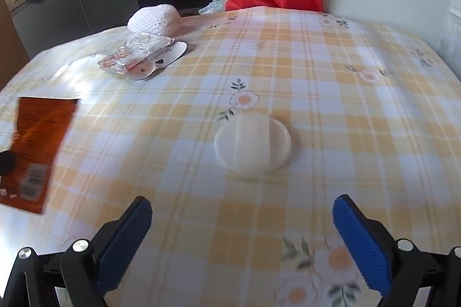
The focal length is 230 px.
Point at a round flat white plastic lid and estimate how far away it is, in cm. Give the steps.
Position in the image: (252, 146)
Edge pixels: (216, 133), (289, 155)
Size in pixels = sqrt((289 - 216)^2 + (155 - 133)^2) = 76 px
Physical size: about 6.9 cm
Depth = focal length * physical size / size in pixels = 230 * 6.9 / 76 = 20.9 cm
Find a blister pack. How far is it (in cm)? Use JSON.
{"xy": [139, 60], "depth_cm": 30.8}
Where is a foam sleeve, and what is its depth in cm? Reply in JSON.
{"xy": [154, 17], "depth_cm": 36.0}
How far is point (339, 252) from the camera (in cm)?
13.3
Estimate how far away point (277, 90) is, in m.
0.247
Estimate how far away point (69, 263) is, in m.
0.050
